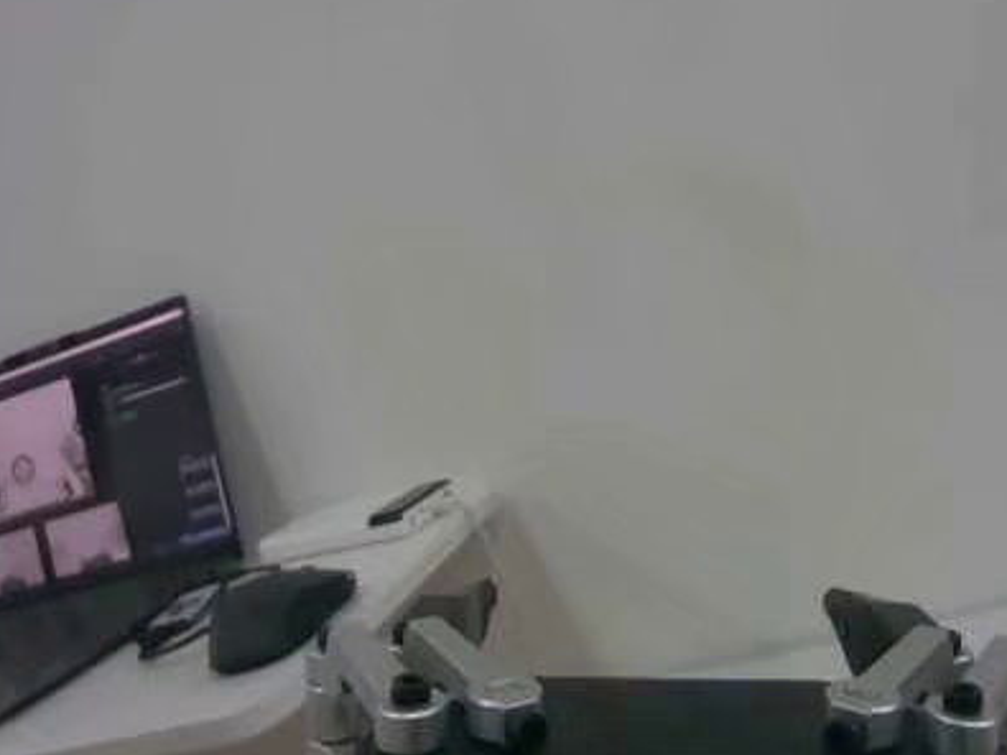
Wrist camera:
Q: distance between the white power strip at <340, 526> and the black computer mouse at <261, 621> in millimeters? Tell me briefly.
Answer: 212 millimeters or so.
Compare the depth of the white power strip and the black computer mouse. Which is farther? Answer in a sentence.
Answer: The white power strip is the more distant one.
